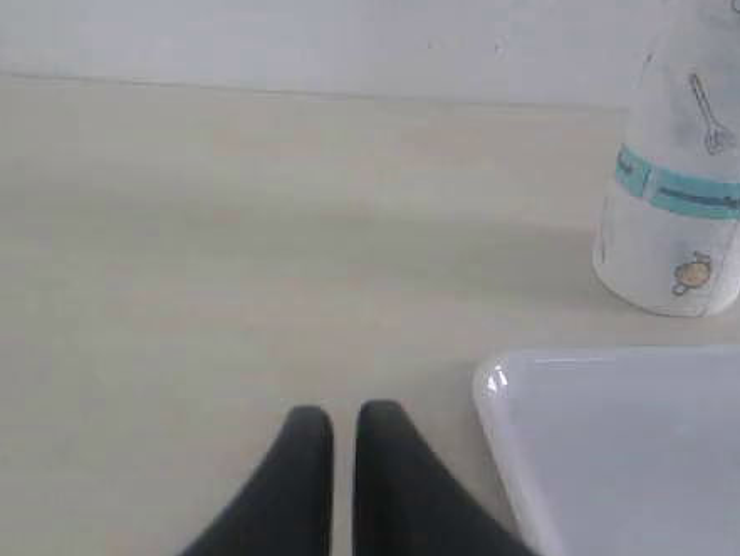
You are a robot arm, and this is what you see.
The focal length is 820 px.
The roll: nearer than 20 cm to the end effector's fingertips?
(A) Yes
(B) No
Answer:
B
